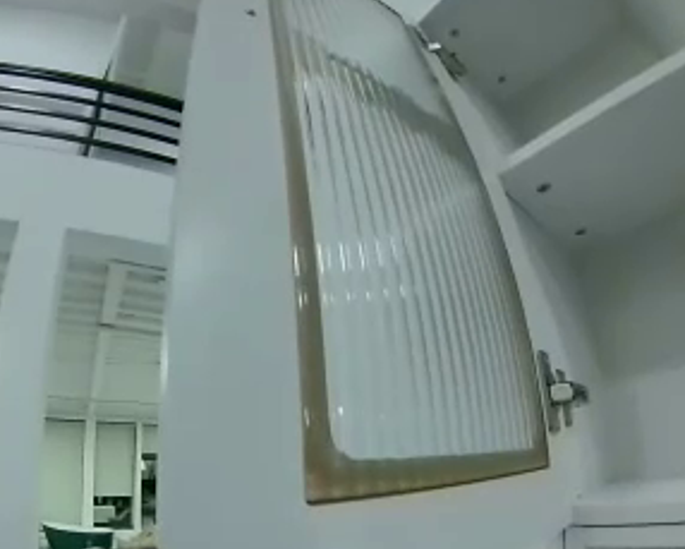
(1) Where along the depth axis is point (x=379, y=140), counting from the camera?
Solution: 9.6in.
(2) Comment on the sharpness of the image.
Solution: Somewhat soft, with low fine detail
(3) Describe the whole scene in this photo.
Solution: An open cabinet door with a ribbed glass panel and a tan border stands beside white cabinet shelves on the right. Metal hinges join the door to the cabinet. To the left of a plain white panel, the background shows a black railing on an upper level and windows below it.
(4) Kindly provide the distance between the hinge at (x=564, y=391) and point (x=329, y=391).
Solution: 8.8in.
(5) Estimate the camera's range to the hinge at (x=564, y=391).
Solution: 10.3in.
